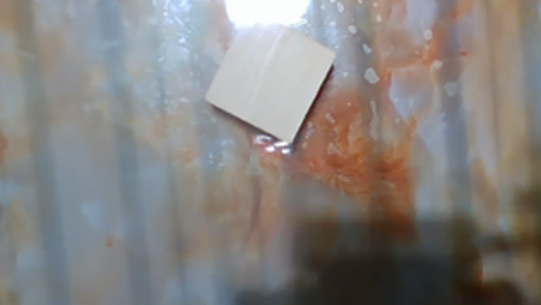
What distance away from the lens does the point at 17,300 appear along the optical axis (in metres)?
0.434

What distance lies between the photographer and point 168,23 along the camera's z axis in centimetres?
41.9

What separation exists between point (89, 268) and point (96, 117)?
0.273 ft

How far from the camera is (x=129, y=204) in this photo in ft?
1.405

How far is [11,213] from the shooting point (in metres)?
0.430

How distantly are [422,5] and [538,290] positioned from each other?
17.1cm

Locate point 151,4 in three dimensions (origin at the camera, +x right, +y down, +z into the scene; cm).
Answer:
(-6.4, -8.0, 41.9)

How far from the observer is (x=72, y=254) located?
16.97 inches

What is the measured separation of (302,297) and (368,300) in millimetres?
37

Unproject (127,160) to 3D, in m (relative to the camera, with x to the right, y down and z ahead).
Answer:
(-0.078, 0.004, 0.426)

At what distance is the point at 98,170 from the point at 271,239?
0.335 ft

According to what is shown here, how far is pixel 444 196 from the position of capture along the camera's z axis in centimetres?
42.6

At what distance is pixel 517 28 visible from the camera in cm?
41.8

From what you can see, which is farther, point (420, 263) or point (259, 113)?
point (420, 263)

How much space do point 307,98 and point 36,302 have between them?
0.630ft

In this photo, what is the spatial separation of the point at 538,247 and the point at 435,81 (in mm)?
109

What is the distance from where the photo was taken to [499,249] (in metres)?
0.429

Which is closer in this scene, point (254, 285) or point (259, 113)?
point (259, 113)

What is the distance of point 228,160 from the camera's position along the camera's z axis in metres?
0.426

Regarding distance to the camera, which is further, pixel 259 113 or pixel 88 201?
pixel 88 201

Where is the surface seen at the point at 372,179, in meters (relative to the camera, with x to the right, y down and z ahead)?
(0.056, 0.015, 0.426)
